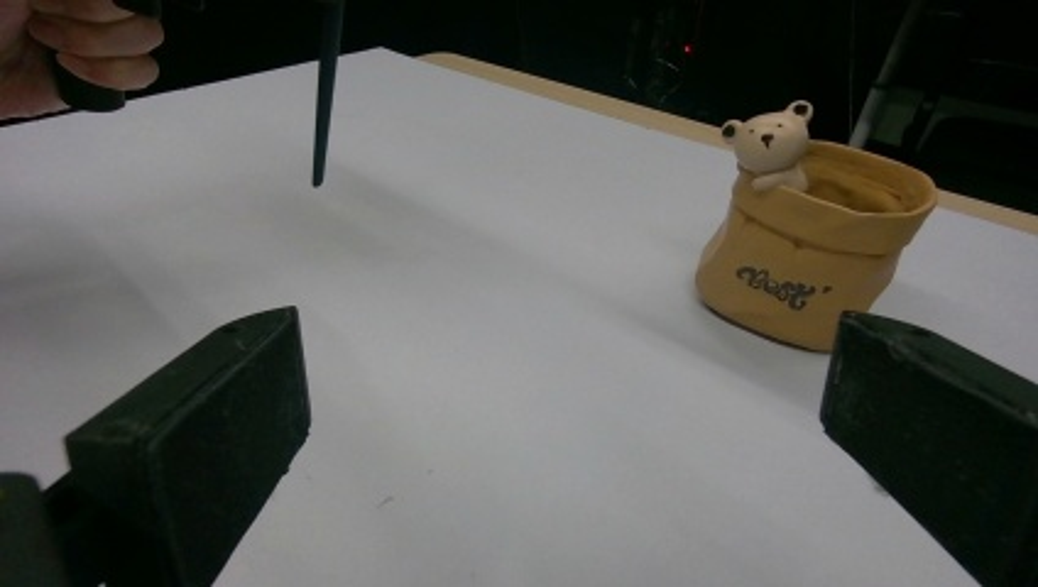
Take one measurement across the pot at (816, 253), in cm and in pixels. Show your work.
Real span: about 9.8 cm
Edges: (733, 321), (842, 144)
Span in pixels = sqrt((842 - 733)^2 + (321 - 144)^2) = 208 px
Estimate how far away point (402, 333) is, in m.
0.26
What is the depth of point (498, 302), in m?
0.28
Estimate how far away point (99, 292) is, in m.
0.29
